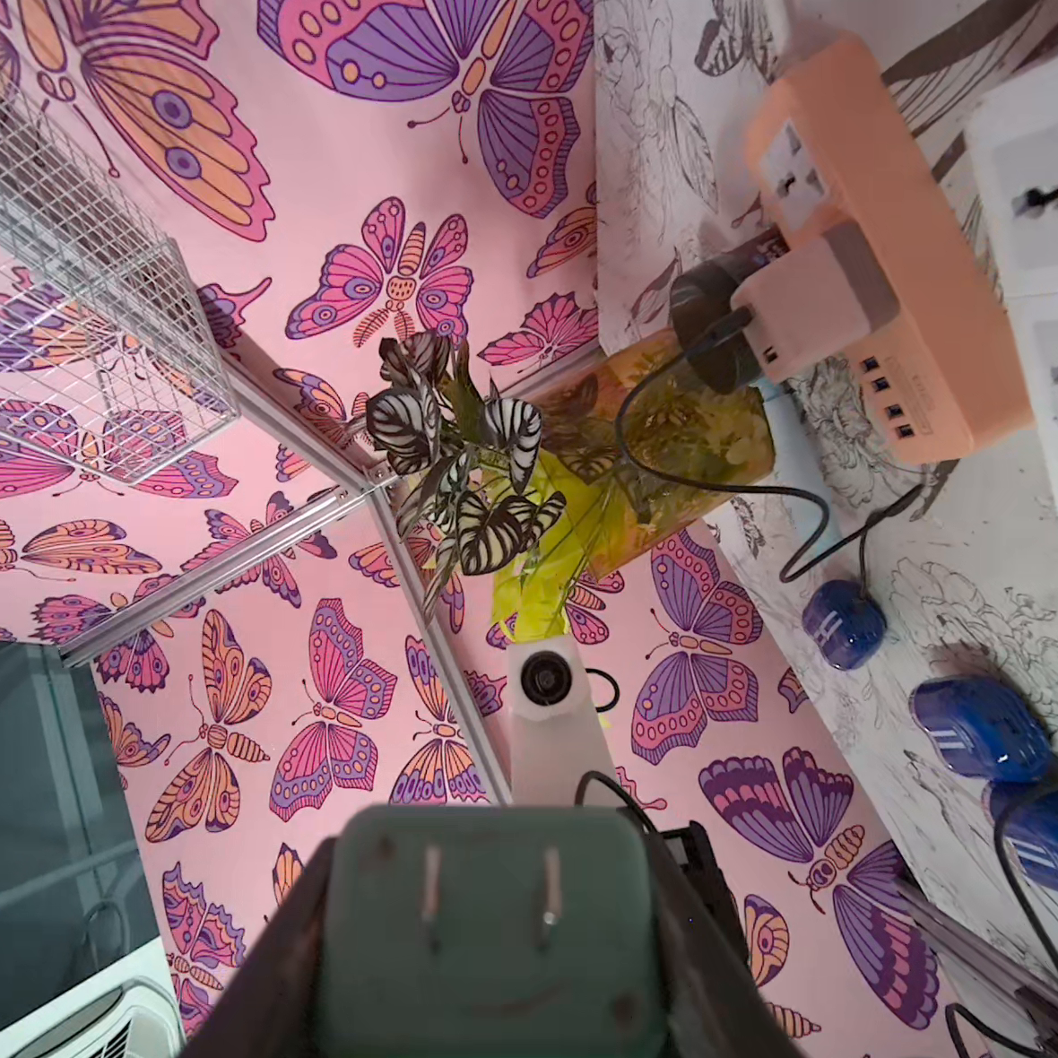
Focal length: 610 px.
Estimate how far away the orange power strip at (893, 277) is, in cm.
22.2
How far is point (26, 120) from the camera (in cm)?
36.5
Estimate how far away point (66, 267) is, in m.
0.406
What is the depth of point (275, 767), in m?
0.903
